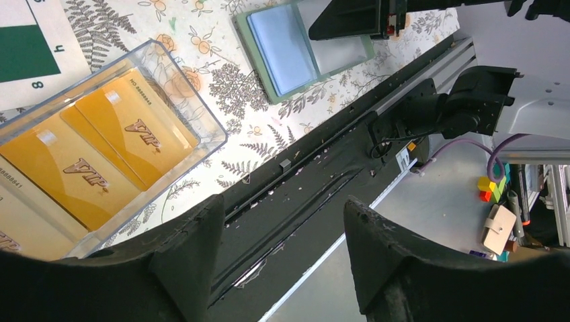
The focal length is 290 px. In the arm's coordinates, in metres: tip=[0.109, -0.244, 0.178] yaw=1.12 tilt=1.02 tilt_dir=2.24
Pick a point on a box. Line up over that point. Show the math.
Box: at (99, 147)
Spot straight below the gripper: (184, 183)
Error right in the picture ≈ -0.073 m
Error up in the picture ≈ 0.031 m
Picture right, in the arm's axes = (cos(yaw), sin(yaw)) = (cos(1.12), sin(1.12)) = (0.436, 0.900)
Picture up, in the arm's axes = (-sin(yaw), cos(yaw)) = (-0.900, 0.436)
Move = error right · picture right + error up · picture up = -0.073 · (0.436, 0.900) + 0.031 · (-0.900, 0.436) = (-0.060, -0.052) m
Goal = tip + move = (0.109, -0.244) + (-0.060, -0.052) = (0.049, -0.296) m
Length of the move = √((-0.060)² + (-0.052)²) = 0.079 m
Lined up to begin with (within 0.02 m)? 0.079 ≥ 0.02, so no
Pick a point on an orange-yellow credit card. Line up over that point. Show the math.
Orange-yellow credit card: at (50, 153)
Spot straight below the gripper: (184, 183)
Error right in the picture ≈ -0.103 m
Error up in the picture ≈ 0.025 m
Picture right, in the arm's axes = (cos(yaw), sin(yaw)) = (cos(1.12), sin(1.12)) = (0.436, 0.900)
Picture up, in the arm's axes = (-sin(yaw), cos(yaw)) = (-0.900, 0.436)
Move = error right · picture right + error up · picture up = -0.103 · (0.436, 0.900) + 0.025 · (-0.900, 0.436) = (-0.067, -0.082) m
Goal = tip + move = (0.109, -0.244) + (-0.067, -0.082) = (0.042, -0.326) m
Length of the move = √((-0.067)² + (-0.082)²) = 0.106 m
Lined up to begin with (within 0.02 m)? 0.106 ≥ 0.02, so no
